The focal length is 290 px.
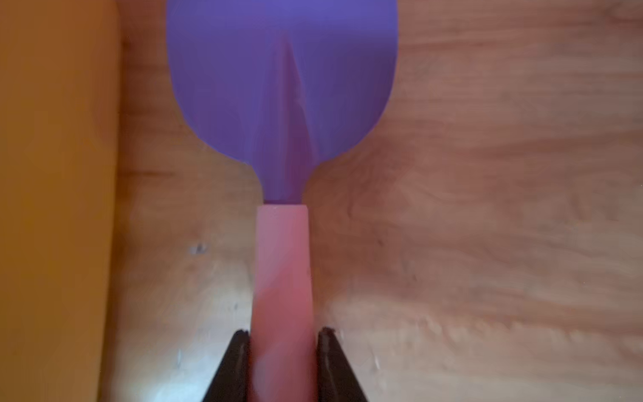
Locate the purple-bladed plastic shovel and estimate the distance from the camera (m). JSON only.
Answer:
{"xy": [282, 44], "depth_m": 0.090}

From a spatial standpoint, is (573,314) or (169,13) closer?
(169,13)

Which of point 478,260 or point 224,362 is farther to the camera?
point 478,260

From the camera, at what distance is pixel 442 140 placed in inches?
4.49

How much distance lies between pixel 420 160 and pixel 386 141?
0.015 m

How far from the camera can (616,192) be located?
4.74 inches

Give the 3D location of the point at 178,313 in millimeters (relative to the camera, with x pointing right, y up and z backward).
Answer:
(-58, -42, -111)

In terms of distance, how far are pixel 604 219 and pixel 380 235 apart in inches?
3.20

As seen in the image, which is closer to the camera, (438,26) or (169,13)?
(169,13)

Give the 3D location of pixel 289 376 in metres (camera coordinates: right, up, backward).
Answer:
(-0.009, -0.044, -0.079)

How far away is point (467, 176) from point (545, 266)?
0.140ft

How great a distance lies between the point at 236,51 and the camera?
0.089 m

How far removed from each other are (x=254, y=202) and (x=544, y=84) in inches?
4.55

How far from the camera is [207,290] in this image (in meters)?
0.111

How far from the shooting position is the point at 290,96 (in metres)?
0.091

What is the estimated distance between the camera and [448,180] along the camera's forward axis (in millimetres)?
115

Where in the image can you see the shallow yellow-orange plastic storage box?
(39, 155)

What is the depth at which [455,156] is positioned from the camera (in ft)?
0.377

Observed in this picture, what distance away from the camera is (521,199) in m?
0.118
